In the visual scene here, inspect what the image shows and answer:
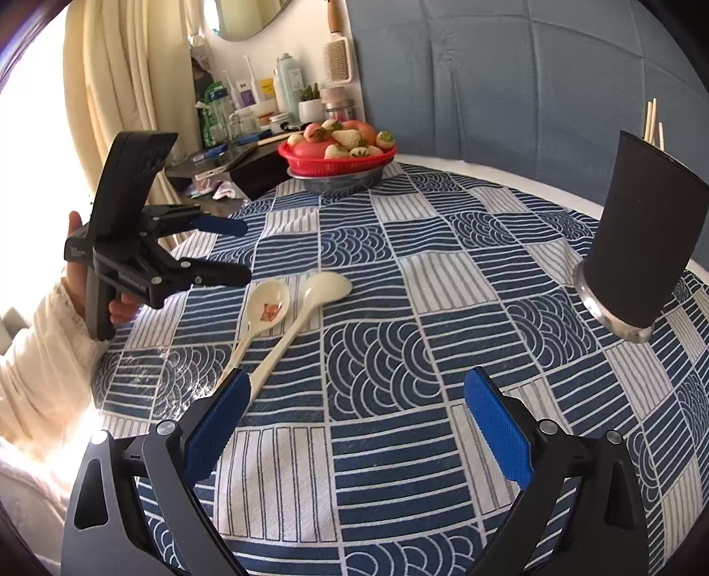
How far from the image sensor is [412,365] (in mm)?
174

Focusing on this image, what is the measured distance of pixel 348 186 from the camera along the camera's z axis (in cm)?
36.3

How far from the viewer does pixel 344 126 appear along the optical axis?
35.6cm

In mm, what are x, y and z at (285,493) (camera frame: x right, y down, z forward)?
(-38, 111, 119)

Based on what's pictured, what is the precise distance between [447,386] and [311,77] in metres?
0.73

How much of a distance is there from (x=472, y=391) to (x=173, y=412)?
19.9 cm

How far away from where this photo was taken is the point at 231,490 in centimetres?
11.8

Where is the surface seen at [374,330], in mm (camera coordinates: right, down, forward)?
(15, 26, 199)

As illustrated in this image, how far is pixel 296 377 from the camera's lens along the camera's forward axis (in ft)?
0.58

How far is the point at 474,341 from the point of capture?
0.18 meters

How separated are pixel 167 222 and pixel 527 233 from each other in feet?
1.26

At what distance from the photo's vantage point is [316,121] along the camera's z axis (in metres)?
0.55

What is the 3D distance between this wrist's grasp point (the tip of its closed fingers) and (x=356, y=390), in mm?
43

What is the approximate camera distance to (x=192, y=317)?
0.760ft

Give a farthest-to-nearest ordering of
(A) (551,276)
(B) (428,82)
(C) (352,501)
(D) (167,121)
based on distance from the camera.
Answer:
(D) (167,121) → (B) (428,82) → (A) (551,276) → (C) (352,501)

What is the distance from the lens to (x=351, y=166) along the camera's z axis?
0.32 meters

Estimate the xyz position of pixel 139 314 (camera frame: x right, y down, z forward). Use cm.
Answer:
(-24.9, 2.3, 24.4)

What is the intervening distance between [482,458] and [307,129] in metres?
0.40

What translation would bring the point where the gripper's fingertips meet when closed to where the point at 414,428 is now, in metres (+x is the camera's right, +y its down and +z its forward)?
(0.034, 0.040, 0.013)

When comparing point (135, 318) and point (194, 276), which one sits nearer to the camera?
point (194, 276)

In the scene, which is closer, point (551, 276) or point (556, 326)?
point (556, 326)

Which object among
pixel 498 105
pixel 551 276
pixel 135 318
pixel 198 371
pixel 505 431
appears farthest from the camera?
pixel 498 105

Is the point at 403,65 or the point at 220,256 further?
the point at 403,65

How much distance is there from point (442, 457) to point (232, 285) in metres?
0.17

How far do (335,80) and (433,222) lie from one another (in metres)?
0.47

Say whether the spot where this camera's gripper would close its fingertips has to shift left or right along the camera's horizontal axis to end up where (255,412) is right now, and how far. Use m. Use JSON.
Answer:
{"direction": "left", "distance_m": 0.066}

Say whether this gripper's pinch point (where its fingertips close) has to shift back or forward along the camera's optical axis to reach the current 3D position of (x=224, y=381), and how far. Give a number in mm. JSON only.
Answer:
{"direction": "back", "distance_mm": 35}
